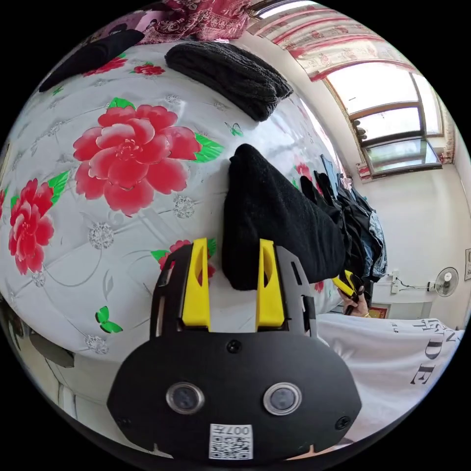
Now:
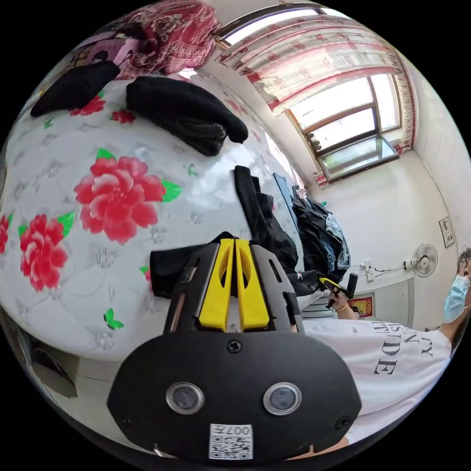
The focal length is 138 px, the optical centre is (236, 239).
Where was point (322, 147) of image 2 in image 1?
[367, 137]
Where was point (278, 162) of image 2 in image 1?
[324, 145]
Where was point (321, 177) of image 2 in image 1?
[364, 170]
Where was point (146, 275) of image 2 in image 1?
[160, 263]
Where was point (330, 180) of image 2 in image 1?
[373, 174]
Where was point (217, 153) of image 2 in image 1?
[266, 118]
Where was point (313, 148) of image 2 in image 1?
[359, 137]
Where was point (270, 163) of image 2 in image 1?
[317, 143]
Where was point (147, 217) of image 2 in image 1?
[171, 179]
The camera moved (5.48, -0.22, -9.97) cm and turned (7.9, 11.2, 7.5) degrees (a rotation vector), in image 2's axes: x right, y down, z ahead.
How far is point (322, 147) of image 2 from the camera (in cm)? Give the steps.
In image 1: (367, 137)
Lens distortion: too large to triangulate
Estimated depth ≈ 208.2 cm
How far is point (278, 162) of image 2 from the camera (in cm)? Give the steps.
In image 1: (324, 145)
Lens distortion: too large to triangulate
Estimated depth ≈ 136.8 cm
